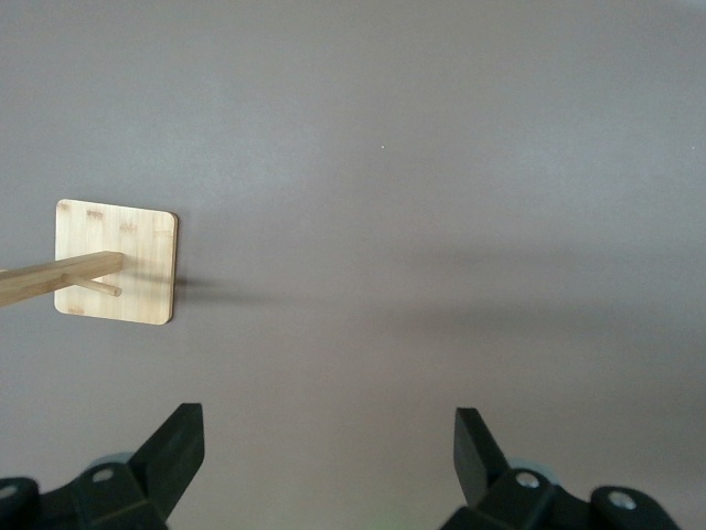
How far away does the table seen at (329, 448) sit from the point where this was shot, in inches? 25.5 in
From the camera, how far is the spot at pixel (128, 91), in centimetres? 56.5 cm
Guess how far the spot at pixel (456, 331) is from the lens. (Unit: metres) 0.623 m
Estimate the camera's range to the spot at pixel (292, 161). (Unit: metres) 0.583 m
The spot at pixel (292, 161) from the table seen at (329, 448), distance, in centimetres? 42.6 cm
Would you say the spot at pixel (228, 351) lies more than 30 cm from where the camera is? Yes
